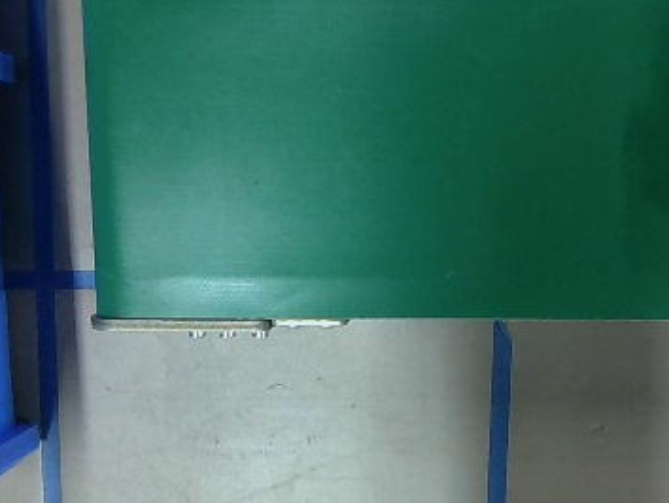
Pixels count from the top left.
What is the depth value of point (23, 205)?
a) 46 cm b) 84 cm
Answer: a
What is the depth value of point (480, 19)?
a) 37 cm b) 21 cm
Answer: a
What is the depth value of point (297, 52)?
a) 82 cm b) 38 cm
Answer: b
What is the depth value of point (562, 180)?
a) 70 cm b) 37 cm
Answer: b
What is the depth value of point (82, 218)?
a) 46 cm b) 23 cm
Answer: a
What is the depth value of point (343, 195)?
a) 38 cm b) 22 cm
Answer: a
